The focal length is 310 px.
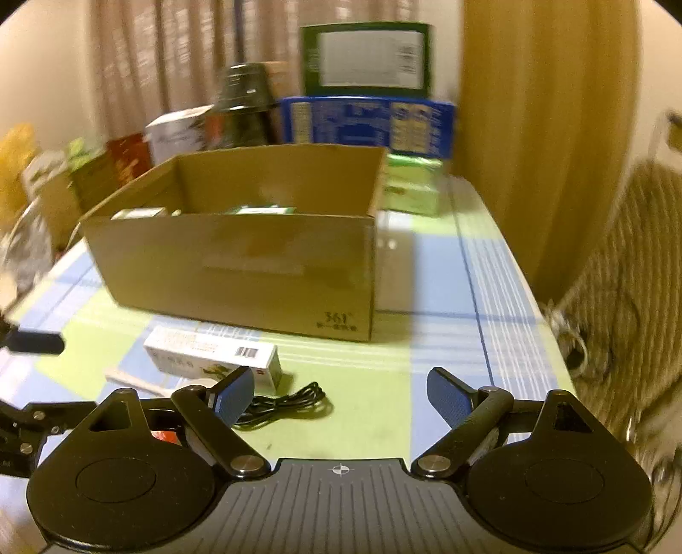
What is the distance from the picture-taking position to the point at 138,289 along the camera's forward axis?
0.317m

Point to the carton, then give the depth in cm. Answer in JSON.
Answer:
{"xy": [212, 353], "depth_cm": 24.3}

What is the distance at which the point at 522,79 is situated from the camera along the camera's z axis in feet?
1.603

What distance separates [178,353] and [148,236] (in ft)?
0.380

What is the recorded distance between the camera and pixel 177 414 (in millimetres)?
77

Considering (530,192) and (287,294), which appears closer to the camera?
(287,294)

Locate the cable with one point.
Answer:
(285,404)

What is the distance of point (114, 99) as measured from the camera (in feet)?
4.209

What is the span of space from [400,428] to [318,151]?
34.4cm

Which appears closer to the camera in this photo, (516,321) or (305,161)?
(516,321)

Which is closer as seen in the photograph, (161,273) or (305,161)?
(161,273)

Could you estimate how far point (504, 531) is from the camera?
0.116ft

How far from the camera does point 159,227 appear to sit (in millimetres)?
251

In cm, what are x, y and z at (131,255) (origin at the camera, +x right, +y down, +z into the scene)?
(-21.9, -4.0, 28.3)

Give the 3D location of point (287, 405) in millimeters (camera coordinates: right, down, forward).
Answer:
(-41, 86, 236)

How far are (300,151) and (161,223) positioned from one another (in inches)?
8.81

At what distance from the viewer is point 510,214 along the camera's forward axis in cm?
70.3

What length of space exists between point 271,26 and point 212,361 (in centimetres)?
158.1

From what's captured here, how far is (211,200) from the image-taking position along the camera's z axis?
0.467 m
